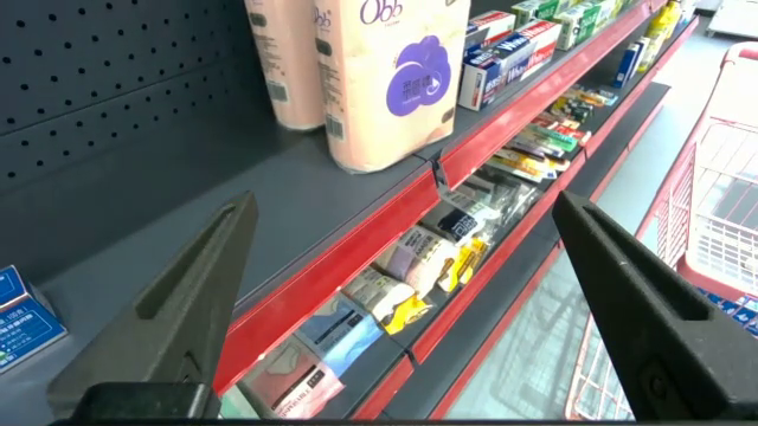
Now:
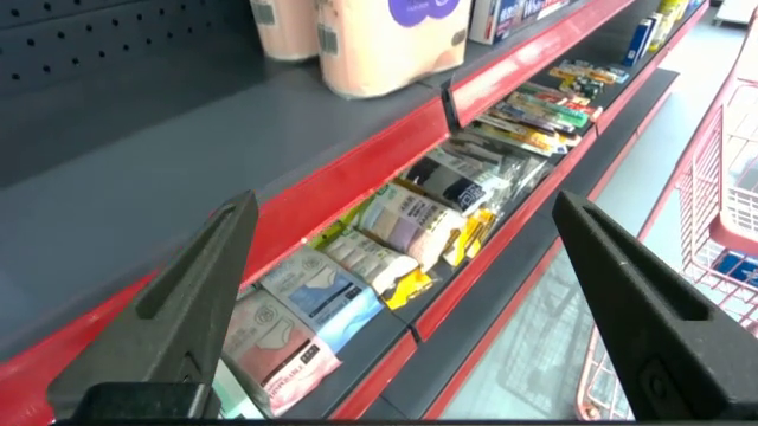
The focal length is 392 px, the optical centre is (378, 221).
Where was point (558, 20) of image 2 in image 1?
[542, 78]
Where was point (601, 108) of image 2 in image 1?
[589, 132]
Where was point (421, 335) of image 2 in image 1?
[417, 358]
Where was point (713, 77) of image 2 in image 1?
[704, 90]
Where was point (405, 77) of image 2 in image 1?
[402, 153]
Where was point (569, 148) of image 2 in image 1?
[558, 173]
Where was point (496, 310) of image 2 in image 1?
[490, 326]
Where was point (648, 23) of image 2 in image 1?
[636, 47]
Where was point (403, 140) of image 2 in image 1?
[399, 211]
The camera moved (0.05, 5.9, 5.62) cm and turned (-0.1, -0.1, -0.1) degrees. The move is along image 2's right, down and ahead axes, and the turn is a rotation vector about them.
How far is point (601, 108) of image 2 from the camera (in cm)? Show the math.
Match in image 1: (589, 132)
Lens distortion: small
Corrected for the turn = (589, 132) rotated by (0.1, 0.1, 0.1) degrees = (590, 132)
Shift in y = 132 - 108 = 24 px
Pixels from centre = 132 - 221 = -89 px
Depth = (focal length * move down - pixels from centre * move ahead) / shift = (392 * 5.9 - (-89) * 5.62) / 24 = (2312.8 - (-500.18)) / 24 = 2812.98 / 24 = 117.2 cm
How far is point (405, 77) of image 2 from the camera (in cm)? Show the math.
Match in image 1: (402, 153)
Lens distortion: small
Corrected for the turn = (402, 153) rotated by (0.1, 0.1, 0.1) degrees = (403, 152)
Shift in y = 152 - 77 = 75 px
Pixels from centre = 152 - 221 = -69 px
Depth = (focal length * move down - pixels from centre * move ahead) / shift = (392 * 5.9 - (-69) * 5.62) / 75 = (2312.8 - (-387.78)) / 75 = 2700.58 / 75 = 36.0 cm
